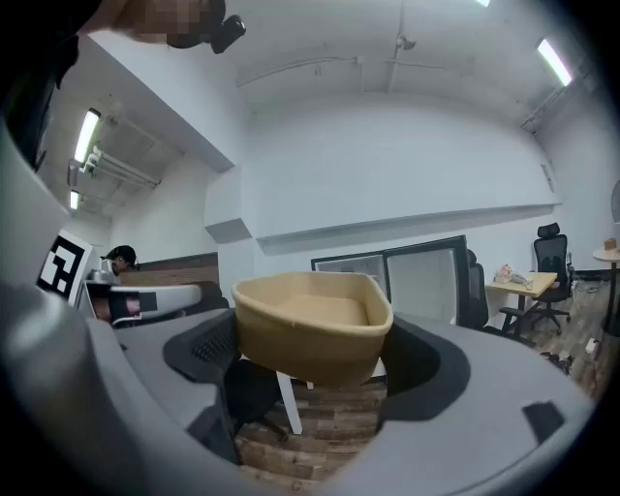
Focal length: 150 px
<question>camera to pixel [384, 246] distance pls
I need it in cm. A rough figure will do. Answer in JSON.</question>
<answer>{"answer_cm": 117}</answer>
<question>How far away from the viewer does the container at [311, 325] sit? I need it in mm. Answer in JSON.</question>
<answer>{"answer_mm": 56}</answer>
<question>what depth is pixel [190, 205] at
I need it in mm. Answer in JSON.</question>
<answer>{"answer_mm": 1487}</answer>
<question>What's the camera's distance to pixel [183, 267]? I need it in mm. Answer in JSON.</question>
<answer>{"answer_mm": 1552}</answer>
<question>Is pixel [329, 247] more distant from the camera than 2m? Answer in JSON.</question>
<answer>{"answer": false}</answer>
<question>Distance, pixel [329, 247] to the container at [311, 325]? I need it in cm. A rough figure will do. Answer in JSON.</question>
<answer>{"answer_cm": 120}</answer>
